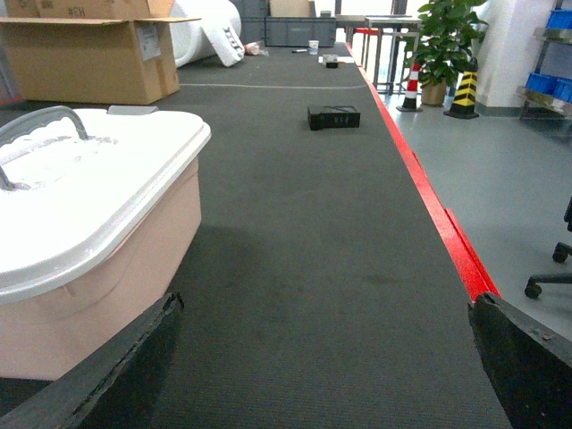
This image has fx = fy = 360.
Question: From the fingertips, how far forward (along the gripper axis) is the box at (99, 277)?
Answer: 124 millimeters

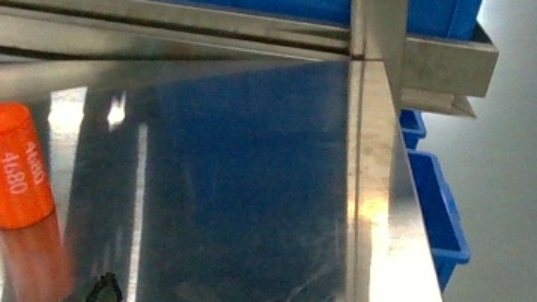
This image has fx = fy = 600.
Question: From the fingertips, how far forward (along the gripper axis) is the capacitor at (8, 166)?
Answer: 281 millimeters

